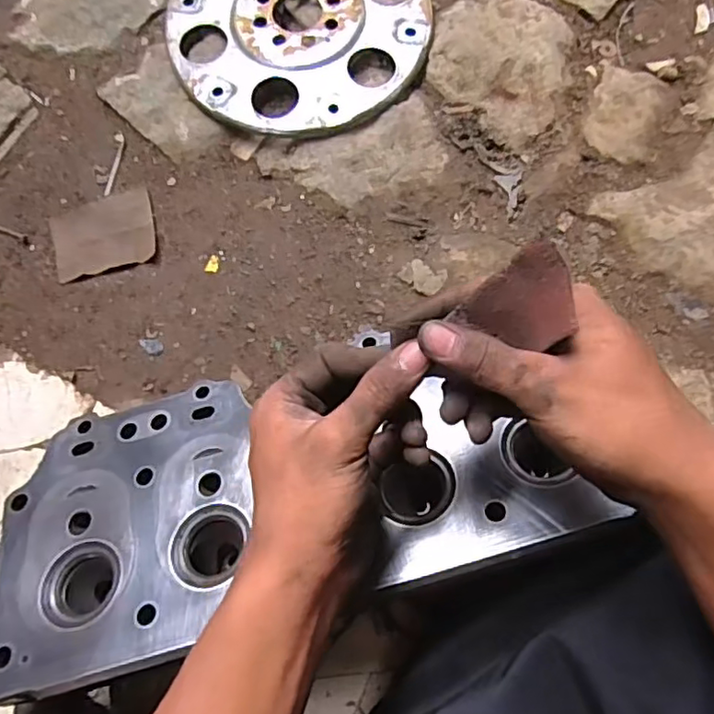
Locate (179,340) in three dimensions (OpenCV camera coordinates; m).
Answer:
(-0.160, -0.015, 0.554)

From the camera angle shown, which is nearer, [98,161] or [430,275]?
[430,275]

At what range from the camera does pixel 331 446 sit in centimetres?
26.9

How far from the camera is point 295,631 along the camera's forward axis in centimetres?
26.9

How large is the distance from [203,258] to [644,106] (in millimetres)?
453

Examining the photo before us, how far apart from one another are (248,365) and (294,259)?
4.31 inches

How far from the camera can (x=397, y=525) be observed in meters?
0.356

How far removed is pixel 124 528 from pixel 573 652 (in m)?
0.279

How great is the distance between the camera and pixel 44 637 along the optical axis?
360 mm

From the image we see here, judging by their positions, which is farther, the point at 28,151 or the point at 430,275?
the point at 28,151

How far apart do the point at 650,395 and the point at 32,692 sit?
366 millimetres

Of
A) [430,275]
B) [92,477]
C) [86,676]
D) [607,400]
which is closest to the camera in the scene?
[607,400]

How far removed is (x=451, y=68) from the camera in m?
0.590

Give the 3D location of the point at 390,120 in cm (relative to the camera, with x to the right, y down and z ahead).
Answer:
(3.3, -22.9, 58.3)

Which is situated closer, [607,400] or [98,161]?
[607,400]

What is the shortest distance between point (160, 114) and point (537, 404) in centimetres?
50.4

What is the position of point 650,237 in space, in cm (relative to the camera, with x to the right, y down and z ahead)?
(27.3, -11.1, 54.7)

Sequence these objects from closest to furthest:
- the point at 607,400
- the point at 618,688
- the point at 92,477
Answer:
the point at 607,400 < the point at 618,688 < the point at 92,477

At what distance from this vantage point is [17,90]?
60.4cm

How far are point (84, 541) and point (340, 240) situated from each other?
1.075 feet

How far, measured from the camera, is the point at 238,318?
55.7 centimetres

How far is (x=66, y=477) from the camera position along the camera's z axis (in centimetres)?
41.7

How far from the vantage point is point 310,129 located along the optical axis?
0.578 meters
